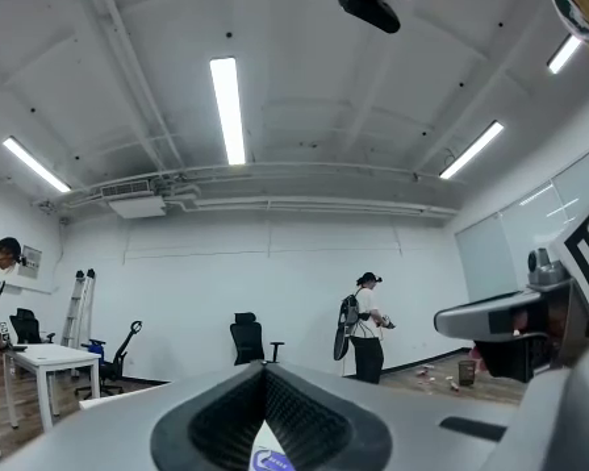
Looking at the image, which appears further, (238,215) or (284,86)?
(238,215)

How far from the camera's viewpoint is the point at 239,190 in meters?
3.401

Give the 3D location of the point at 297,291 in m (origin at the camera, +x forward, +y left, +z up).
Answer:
(3.026, -0.064, -0.869)

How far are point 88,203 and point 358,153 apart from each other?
4.826 meters

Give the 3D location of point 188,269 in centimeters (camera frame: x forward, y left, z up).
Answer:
(284.8, 168.6, -50.5)

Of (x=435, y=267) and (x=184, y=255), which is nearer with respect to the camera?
(x=184, y=255)

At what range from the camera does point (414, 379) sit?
91.25 inches

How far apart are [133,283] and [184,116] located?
8.824 feet

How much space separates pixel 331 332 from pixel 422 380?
61.18 inches

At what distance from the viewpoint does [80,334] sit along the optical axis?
1851 mm

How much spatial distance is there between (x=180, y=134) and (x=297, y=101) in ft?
5.397

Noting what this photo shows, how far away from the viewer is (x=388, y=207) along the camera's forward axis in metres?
3.446

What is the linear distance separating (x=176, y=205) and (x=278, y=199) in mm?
1924

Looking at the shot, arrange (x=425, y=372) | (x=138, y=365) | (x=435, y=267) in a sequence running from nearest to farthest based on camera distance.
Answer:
(x=138, y=365)
(x=425, y=372)
(x=435, y=267)

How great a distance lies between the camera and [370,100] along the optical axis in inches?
98.12

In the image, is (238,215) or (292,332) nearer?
(292,332)

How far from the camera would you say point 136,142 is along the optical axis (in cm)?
198.4

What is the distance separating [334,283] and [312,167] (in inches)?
75.69

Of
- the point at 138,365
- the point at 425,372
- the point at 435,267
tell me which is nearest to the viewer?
the point at 138,365

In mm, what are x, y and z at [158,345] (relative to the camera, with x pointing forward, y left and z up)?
(2261, 2041, -1631)

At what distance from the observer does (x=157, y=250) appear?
9.394 ft

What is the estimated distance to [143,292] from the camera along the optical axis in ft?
8.312

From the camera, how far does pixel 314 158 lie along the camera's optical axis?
11.811 ft
